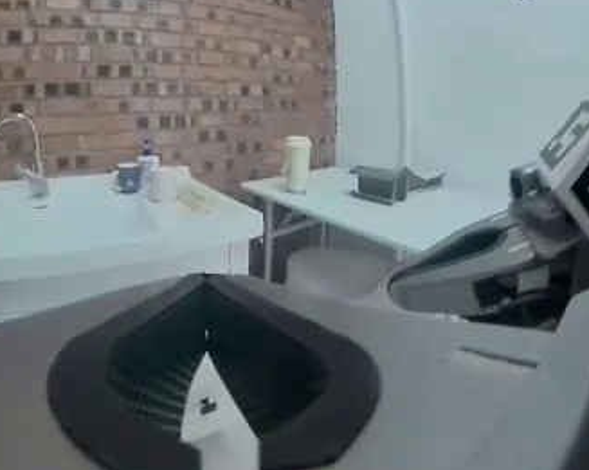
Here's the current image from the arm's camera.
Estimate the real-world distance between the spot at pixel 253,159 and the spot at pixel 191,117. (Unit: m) It's about 0.348 meters.
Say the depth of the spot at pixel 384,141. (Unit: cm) Roughly 130.5 centimeters.
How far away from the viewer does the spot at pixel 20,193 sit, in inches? Depth: 21.7 inches.
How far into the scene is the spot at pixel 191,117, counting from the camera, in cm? It's about 90.9 centimeters away.
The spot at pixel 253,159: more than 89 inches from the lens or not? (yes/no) no
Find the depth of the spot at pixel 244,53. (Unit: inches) Looks like 37.5 inches.
